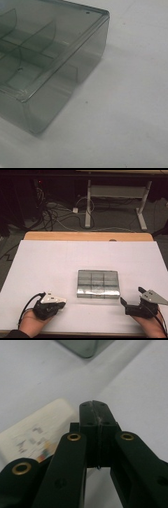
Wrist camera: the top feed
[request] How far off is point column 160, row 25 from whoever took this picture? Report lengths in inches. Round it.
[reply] 11
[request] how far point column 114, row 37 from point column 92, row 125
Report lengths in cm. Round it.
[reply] 13
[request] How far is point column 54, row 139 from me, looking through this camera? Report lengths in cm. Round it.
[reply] 14
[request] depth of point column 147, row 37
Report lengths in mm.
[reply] 253
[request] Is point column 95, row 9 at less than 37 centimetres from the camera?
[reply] Yes.
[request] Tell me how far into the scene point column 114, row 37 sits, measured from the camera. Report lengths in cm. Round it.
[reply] 25
